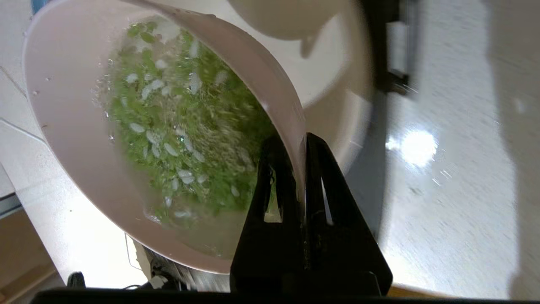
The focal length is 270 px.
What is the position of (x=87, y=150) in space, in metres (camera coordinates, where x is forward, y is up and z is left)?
(0.170, 0.001, 0.115)

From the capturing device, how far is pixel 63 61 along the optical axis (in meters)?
0.139

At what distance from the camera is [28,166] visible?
2.453 ft

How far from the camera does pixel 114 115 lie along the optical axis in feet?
0.549

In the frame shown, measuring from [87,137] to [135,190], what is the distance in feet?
0.146

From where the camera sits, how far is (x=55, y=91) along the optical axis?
14.8cm

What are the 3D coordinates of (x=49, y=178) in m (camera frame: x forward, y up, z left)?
(0.701, -0.068, 0.573)

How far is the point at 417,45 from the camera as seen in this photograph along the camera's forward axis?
0.948ft

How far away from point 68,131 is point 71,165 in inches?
0.85

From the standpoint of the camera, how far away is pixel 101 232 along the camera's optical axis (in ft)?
2.206

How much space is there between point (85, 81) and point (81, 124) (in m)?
0.028

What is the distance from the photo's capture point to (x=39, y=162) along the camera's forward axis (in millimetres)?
693

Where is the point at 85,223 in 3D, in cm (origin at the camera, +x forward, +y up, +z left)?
(69.6, -18.4, 47.4)

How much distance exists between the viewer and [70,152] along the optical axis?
164 millimetres

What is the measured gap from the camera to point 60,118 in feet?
0.512
